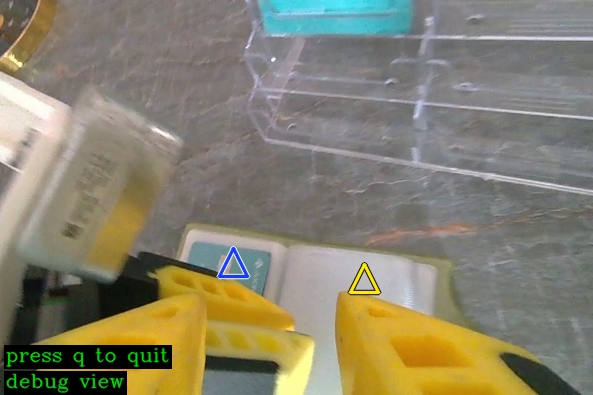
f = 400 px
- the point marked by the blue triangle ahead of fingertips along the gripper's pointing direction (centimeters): 11.1
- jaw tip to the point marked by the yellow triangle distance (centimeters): 11.4
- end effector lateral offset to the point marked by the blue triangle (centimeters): 2.2 to the left
